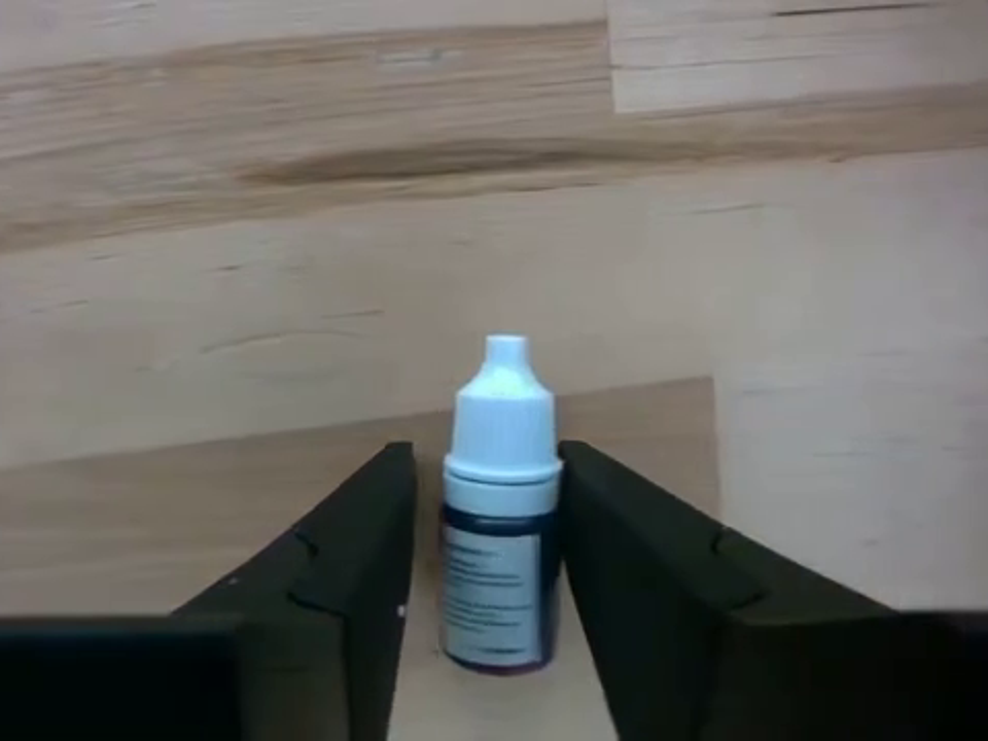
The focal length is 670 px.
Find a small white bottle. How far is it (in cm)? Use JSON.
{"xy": [501, 464], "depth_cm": 10.0}
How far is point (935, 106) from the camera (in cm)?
11.4
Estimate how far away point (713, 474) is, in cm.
12.4
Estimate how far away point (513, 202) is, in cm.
11.2
